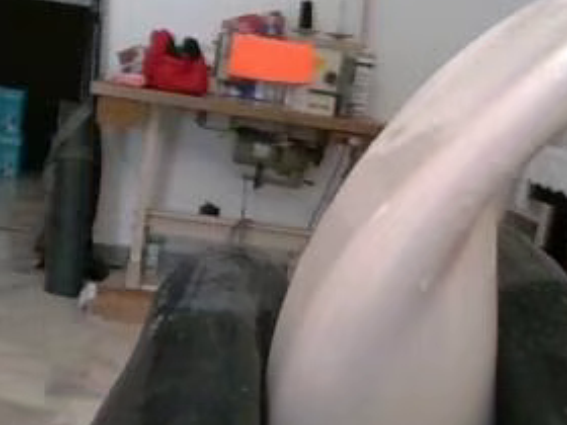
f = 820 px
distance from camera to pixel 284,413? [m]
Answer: Close to 0.066 m.
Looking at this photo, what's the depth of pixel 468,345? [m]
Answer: It's 0.065 m away.
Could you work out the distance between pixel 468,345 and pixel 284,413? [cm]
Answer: The distance is about 1.6 cm.
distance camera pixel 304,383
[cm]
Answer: Roughly 6.5 cm.
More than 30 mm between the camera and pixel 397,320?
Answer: Yes
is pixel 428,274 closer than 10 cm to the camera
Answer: Yes
